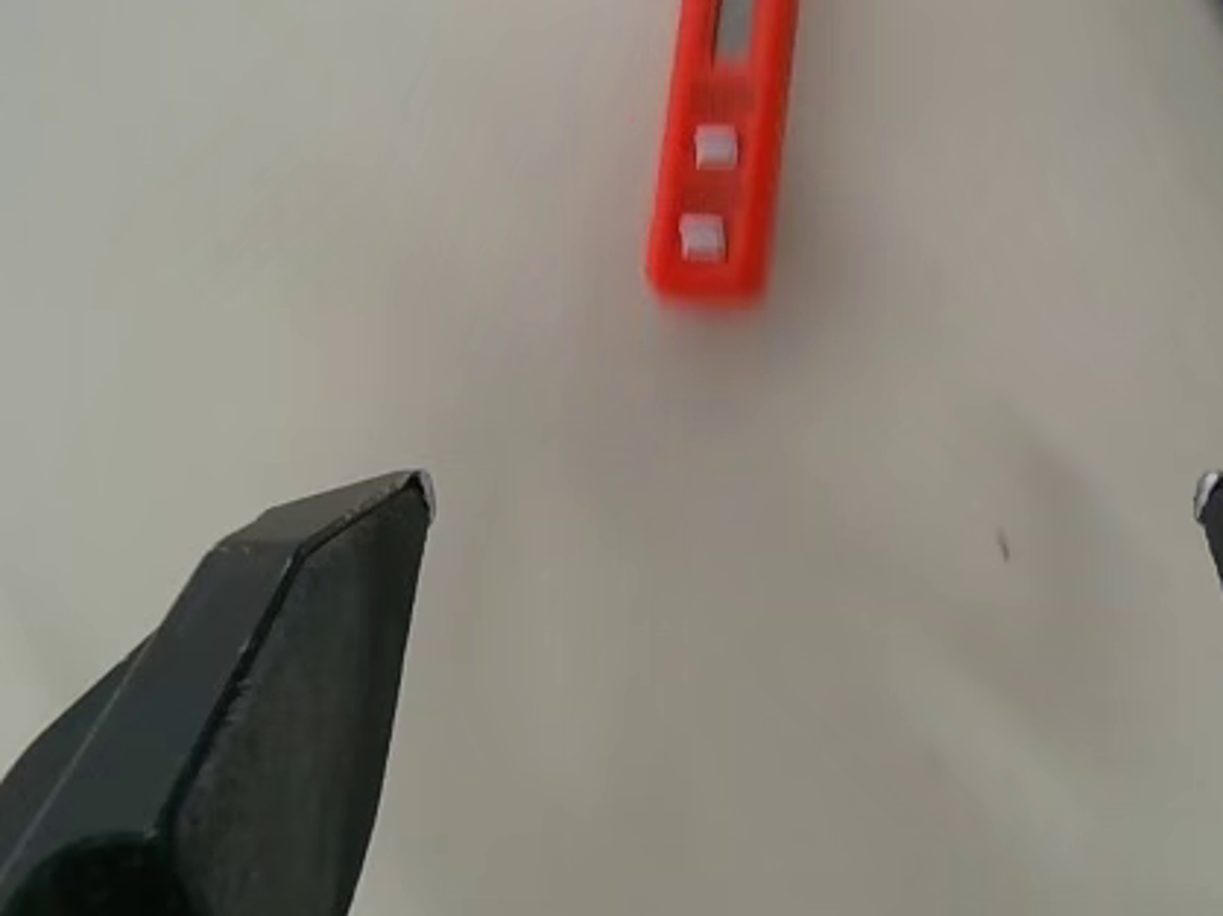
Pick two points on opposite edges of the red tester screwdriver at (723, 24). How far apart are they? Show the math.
Actual span ≈ 1.7 cm
Edge pixels: (680, 19), (793, 33)
Span in the image = √((793 − 680)² + (33 − 19)²) = 114 px
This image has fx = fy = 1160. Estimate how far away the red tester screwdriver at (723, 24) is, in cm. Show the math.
Distance = focal length × actual span ÷ span in the image = 1160 × 1.7 ÷ 114 = 17.3 cm
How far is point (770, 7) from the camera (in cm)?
16.8
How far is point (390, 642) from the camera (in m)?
0.094
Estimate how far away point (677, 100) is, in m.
0.166
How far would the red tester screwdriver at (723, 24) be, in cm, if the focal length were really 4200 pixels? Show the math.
Distance = focal length × actual span ÷ span in the image = 4200 × 1.7 ÷ 114 = 62.6 cm
